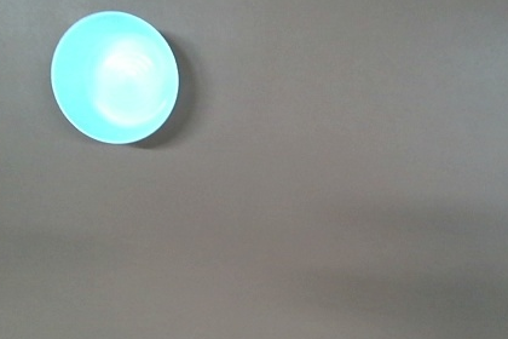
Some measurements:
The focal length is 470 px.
1. I'm curious how wide the blue bowl is. Measure in mm.
120mm.
2. the depth at the blue bowl? Measure in mm.
468mm.
